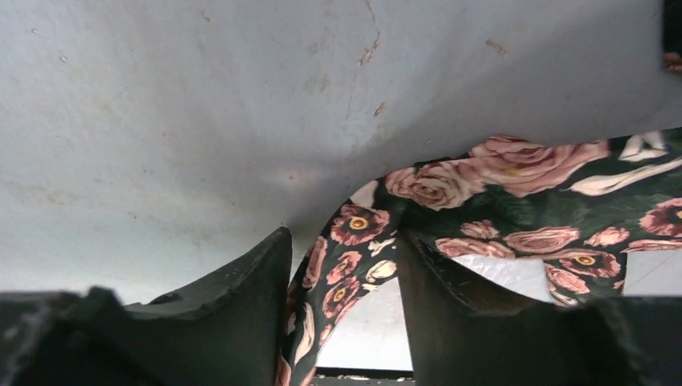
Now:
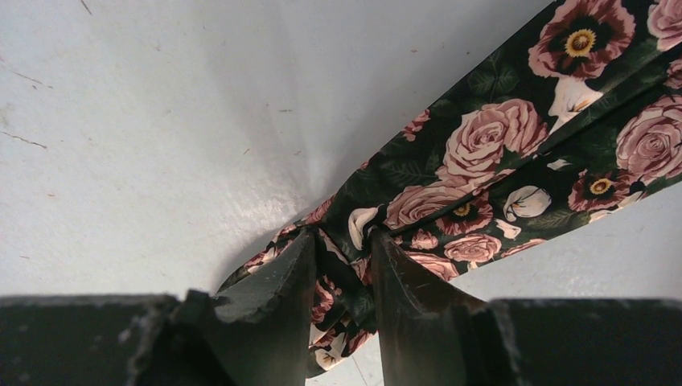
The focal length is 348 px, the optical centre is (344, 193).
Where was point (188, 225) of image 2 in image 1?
out of view
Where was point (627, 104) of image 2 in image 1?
out of view
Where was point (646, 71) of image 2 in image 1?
out of view
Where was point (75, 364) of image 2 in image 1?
on the gripper
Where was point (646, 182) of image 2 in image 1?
out of view
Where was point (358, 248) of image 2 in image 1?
moved
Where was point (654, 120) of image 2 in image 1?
out of view
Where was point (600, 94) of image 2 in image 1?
out of view
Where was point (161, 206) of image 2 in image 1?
out of view
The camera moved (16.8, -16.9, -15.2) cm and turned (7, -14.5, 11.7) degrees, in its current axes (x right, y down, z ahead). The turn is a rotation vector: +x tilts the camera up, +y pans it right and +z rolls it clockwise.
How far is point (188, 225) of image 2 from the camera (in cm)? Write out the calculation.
In image 1: out of view, so can't triangulate
Depth by eye ≈ 15.3 cm
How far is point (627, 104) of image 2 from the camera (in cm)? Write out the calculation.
In image 1: out of view, so can't triangulate
Depth by eye ≈ 10.3 cm
